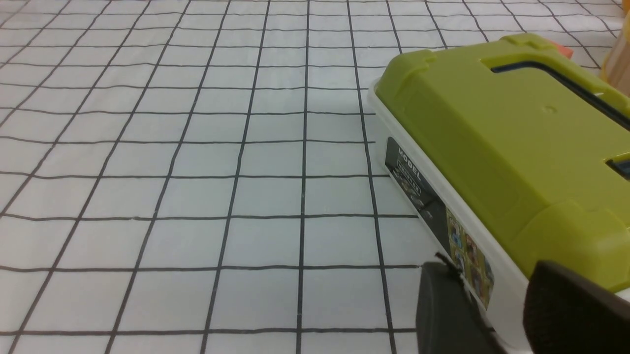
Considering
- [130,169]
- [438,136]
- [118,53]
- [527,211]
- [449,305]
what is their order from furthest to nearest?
[118,53], [130,169], [438,136], [527,211], [449,305]

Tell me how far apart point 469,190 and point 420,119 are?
63mm

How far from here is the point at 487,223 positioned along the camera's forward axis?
0.236 meters

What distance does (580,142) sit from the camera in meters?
0.239

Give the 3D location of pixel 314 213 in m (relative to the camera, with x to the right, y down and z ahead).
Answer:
(-0.002, 0.024, 0.344)

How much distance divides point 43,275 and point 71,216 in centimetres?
5.4

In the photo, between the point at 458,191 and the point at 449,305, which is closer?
the point at 449,305

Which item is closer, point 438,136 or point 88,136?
point 438,136

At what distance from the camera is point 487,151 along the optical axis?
0.781 feet

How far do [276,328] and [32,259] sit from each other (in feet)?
0.593

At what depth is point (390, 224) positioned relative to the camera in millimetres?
336

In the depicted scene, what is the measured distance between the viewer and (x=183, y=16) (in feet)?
2.025

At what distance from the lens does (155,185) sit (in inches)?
14.38

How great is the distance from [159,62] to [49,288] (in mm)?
308

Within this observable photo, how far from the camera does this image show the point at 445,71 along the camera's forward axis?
0.296 metres

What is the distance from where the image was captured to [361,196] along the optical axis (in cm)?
35.8

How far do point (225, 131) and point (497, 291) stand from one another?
28.0cm

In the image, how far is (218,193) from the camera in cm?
35.9

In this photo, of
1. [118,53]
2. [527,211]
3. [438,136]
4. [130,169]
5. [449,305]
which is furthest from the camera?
[118,53]

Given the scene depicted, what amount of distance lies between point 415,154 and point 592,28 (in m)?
0.469

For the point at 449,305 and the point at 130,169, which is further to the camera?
the point at 130,169

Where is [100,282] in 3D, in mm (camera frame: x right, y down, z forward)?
(-144, 66, 297)

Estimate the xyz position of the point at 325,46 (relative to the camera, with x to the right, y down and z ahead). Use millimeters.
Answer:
(10, -169, 553)
